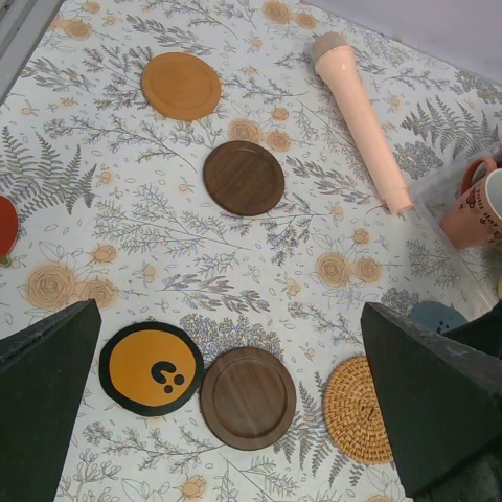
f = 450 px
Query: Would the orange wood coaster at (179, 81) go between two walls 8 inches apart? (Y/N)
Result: Y
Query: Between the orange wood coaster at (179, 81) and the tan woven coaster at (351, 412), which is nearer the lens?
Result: the tan woven coaster
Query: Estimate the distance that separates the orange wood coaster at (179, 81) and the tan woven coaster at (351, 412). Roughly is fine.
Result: 16 inches
